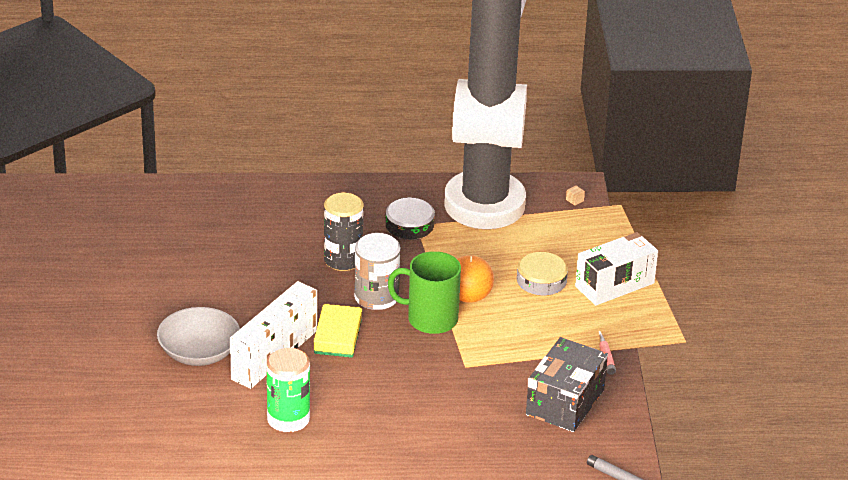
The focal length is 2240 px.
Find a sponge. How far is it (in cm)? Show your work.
Pixel: (337, 330)
Edges: (318, 326), (357, 335)
Apparent size = √((357 − 318)² + (335 − 326)²) = 40 px
Real size ≈ 6.6 cm
Distance = focal length × real size ÷ apparent size = 2240 × 6.6 ÷ 40 = 369.6 cm
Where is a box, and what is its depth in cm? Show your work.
Pixel: (566, 384)
Edges: (552, 423), (580, 344)
Apparent size = √((580 − 552)² + (423 − 344)²) = 84 px
Real size ≈ 13.5 cm
Distance = focal length × real size ÷ apparent size = 2240 × 13.5 ÷ 84 = 360.0 cm
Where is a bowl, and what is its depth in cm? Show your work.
Pixel: (197, 335)
Edges: (157, 336), (231, 336)
Apparent size = 231 − 157 = 74 px
Real size ≈ 12.0 cm
Distance = focal length × real size ÷ apparent size = 2240 × 12.0 ÷ 74 = 363.2 cm
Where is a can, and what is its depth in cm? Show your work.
Pixel: (376, 270)
Edges: (377, 233), (377, 309)
Apparent size = 309 − 233 = 76 px
Real size ≈ 12.6 cm
Distance = focal length × real size ÷ apparent size = 2240 × 12.6 ÷ 76 = 371.4 cm
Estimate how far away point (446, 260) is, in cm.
367.8
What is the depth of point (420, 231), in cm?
386.4
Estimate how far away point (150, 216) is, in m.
3.910
